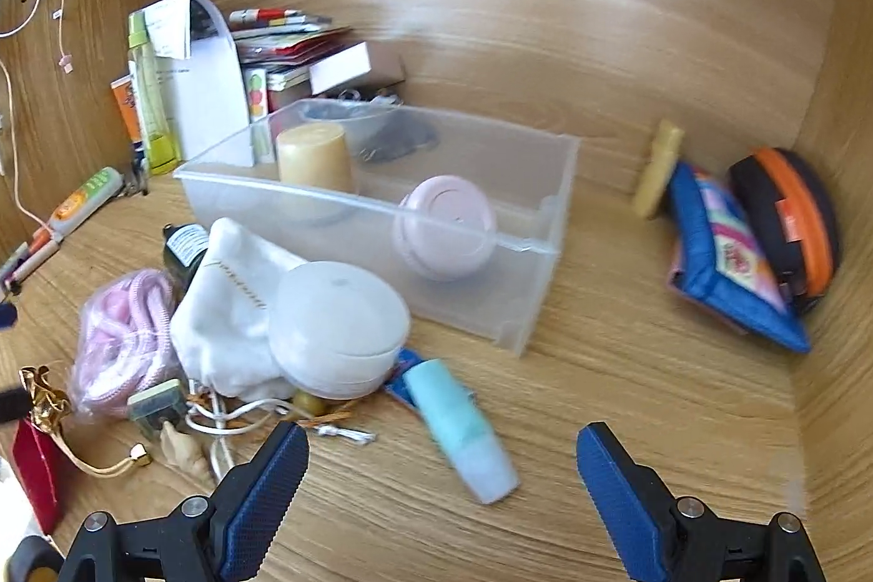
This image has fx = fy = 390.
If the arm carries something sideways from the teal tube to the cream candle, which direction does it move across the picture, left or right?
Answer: Left.
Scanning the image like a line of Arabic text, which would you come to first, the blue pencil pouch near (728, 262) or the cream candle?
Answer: The blue pencil pouch.
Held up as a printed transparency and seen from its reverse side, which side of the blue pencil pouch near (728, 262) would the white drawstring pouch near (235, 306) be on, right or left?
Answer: Right.
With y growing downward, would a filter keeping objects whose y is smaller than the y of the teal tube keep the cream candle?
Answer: Yes.
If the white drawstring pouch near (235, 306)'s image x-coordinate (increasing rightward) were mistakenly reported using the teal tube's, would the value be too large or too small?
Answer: Too large.
